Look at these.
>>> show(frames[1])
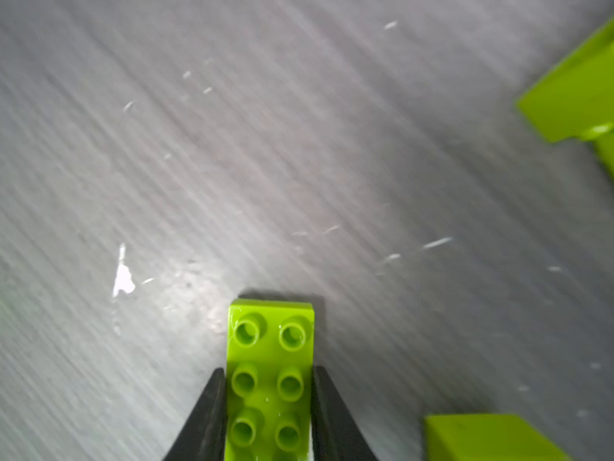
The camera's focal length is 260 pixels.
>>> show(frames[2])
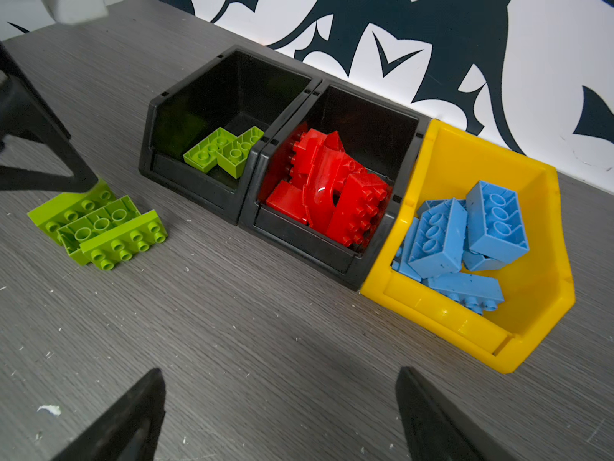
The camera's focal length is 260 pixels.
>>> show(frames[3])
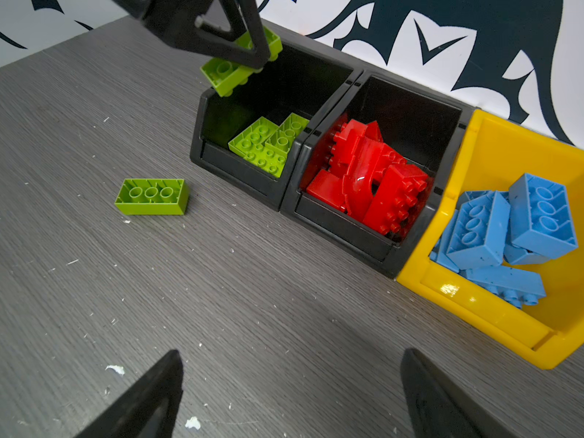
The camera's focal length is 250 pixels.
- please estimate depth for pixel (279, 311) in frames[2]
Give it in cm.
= 22.7
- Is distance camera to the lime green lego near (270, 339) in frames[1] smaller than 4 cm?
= nope
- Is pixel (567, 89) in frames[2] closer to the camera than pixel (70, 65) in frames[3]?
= yep
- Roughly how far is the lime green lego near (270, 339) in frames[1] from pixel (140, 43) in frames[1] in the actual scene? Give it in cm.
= 12.2
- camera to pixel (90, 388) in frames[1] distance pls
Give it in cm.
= 9.7
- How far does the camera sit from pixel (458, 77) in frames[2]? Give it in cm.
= 40.4
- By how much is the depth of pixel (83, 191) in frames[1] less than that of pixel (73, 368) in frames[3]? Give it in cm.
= 10.5
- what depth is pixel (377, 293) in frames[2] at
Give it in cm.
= 20.8
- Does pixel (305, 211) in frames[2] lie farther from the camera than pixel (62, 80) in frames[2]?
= nope
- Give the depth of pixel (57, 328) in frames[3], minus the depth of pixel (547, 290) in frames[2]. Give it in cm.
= 3.0
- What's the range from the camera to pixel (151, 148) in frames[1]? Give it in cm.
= 9.9
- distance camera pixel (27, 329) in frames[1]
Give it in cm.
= 9.6
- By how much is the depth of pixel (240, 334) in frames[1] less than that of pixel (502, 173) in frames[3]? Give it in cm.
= 16.9
